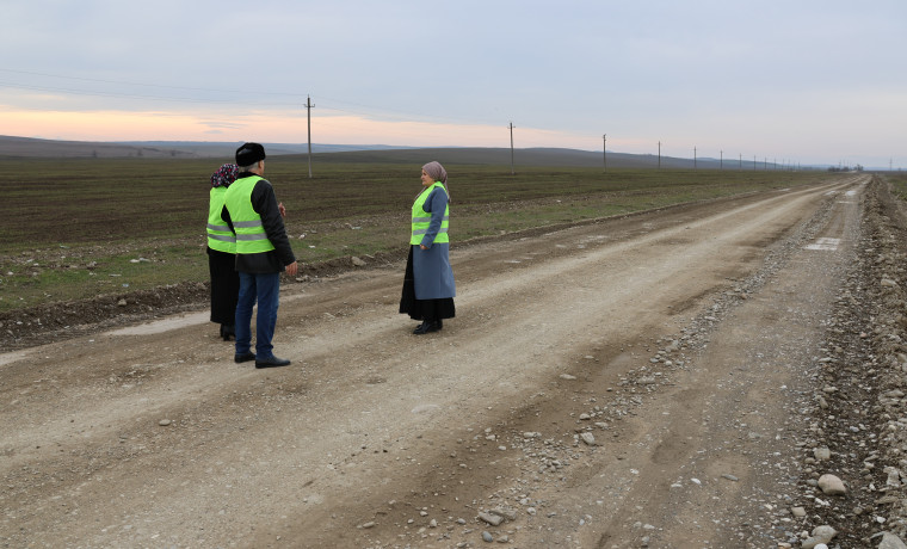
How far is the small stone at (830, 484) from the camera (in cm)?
396.4
